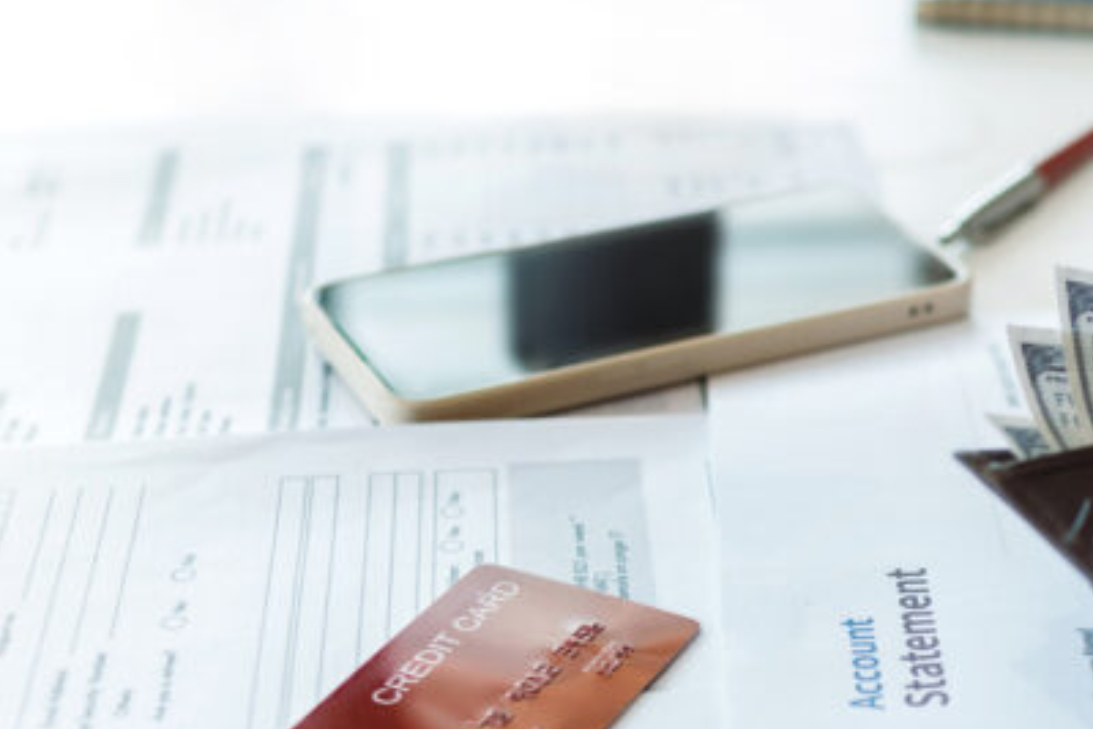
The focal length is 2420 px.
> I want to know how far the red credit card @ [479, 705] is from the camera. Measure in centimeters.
Depth: 48.3 cm.
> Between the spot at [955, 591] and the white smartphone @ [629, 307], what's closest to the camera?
Pretty sure it's the spot at [955, 591].
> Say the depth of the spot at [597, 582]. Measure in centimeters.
It's roughly 52.2 cm from the lens.
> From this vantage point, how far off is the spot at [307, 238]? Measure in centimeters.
Roughly 65.8 cm.
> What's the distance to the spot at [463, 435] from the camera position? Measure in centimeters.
It's roughly 56.4 cm from the lens.
